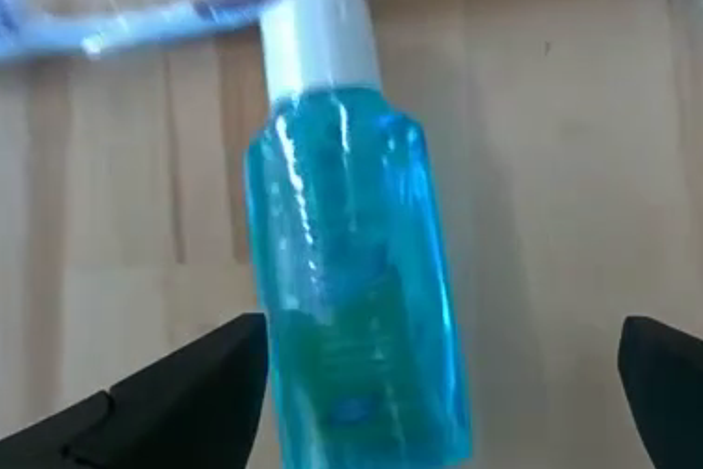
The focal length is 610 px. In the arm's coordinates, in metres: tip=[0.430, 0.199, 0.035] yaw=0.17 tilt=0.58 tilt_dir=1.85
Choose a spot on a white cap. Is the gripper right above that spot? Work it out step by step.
White cap: at (317, 26)
Going straight down, the gripper lands at: (457, 352)
Offset right in the image ~ -0.025 m
Offset up in the image ~ 0.059 m
Image right, in the arm's axes = (cos(yaw), sin(yaw)) = (cos(0.17), sin(0.17)) = (0.986, 0.169)
Image up, in the arm's axes = (-sin(yaw), cos(yaw)) = (-0.169, 0.986)
Move = offset right * image right + offset up * image up = -0.025 * (0.986, 0.169) + 0.059 * (-0.169, 0.986) = (-0.035, 0.054) m
Goal = tip + move = (0.430, 0.199) + (-0.035, 0.054) = (0.395, 0.253) m
Distance to move = sqrt((-0.035)**2 + 0.054**2) = 0.064 m
Lined up (within 0.02 m)? 0.064 >= 0.02, so no
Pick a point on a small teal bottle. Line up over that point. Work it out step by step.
Small teal bottle: at (367, 365)
Going straight down, the gripper lands at: (457, 352)
Offset right in the image ~ -0.016 m
Offset up in the image ~ -0.002 m
Image right, in the arm's axes = (cos(yaw), sin(yaw)) = (cos(0.17), sin(0.17)) = (0.986, 0.169)
Image up, in the arm's axes = (-sin(yaw), cos(yaw)) = (-0.169, 0.986)
Move = offset right * image right + offset up * image up = -0.016 * (0.986, 0.169) + (-0.002) * (-0.169, 0.986) = (-0.015, -0.005) m
Goal = tip + move = (0.430, 0.199) + (-0.015, -0.005) = (0.415, 0.194) m
Distance to move = sqrt((-0.015)**2 + (-0.005)**2) = 0.016 m
Already lined up (within 0.02 m)? 0.016 < 0.02, so yes
